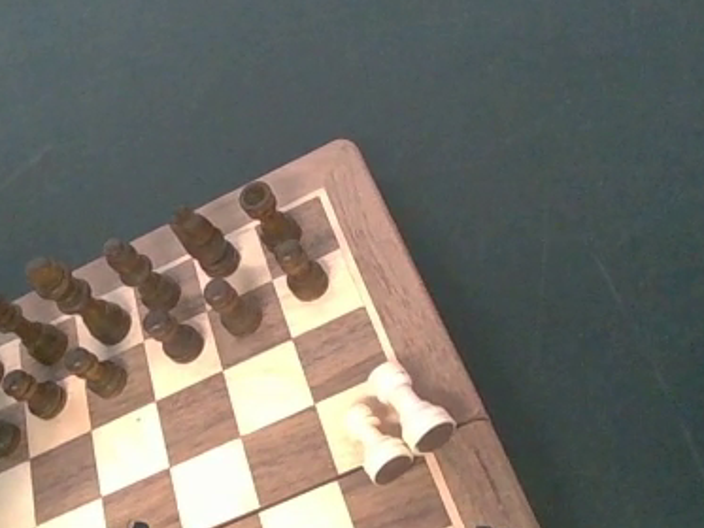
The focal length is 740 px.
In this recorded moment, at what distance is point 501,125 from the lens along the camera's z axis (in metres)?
0.339

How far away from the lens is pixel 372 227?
300mm

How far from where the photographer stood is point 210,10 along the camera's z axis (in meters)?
0.445

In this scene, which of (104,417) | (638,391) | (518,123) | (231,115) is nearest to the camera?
(638,391)

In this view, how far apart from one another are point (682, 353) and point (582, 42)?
15.6cm

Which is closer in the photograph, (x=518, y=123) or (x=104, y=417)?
(x=104, y=417)

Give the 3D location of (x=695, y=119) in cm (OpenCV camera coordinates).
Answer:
(13.8, -5.8, 31.3)

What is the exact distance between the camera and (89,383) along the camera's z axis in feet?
0.949

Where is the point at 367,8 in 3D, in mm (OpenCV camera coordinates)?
(7, -136, 404)

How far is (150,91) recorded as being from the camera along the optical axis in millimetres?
424

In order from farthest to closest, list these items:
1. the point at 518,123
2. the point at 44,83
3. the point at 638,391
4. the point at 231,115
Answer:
the point at 44,83
the point at 231,115
the point at 518,123
the point at 638,391

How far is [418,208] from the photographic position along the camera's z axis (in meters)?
0.329

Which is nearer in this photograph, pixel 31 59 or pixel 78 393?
pixel 78 393

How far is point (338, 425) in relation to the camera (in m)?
0.261

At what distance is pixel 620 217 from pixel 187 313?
17.8 cm

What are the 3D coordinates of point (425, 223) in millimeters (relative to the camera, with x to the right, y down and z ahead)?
(31, -17, 324)

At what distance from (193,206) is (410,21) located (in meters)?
0.146

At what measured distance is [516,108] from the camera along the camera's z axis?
1.121 ft

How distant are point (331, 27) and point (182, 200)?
0.125m

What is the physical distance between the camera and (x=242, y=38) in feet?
1.386

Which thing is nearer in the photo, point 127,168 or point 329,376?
point 329,376

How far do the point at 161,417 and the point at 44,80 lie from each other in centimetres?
28.1

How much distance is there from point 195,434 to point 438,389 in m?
0.094
